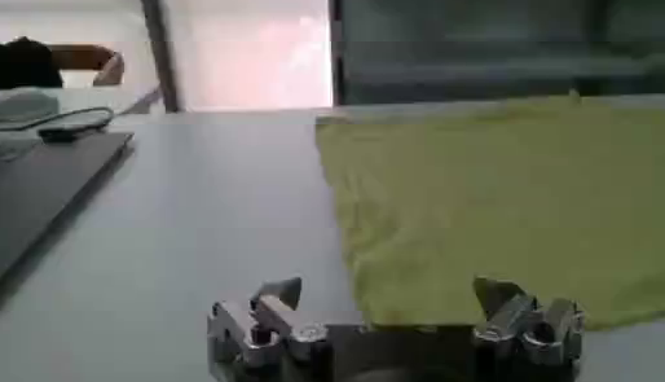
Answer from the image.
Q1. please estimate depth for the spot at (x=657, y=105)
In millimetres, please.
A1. 617 mm

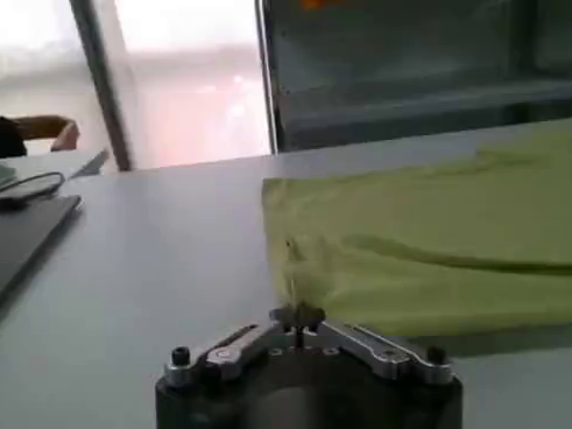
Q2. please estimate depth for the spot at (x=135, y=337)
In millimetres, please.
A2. 253 mm

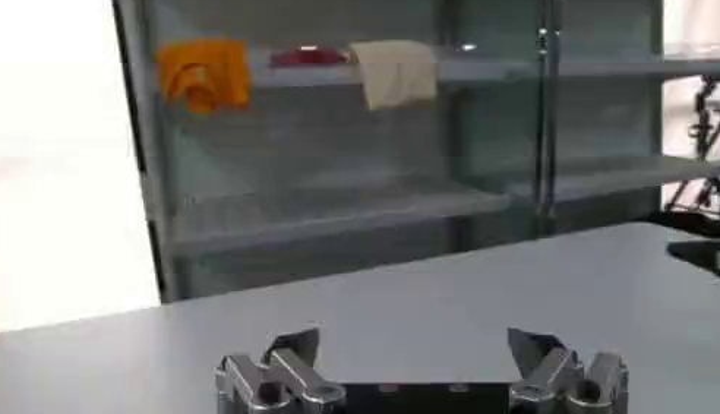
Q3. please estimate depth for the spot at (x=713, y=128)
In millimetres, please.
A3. 1976 mm

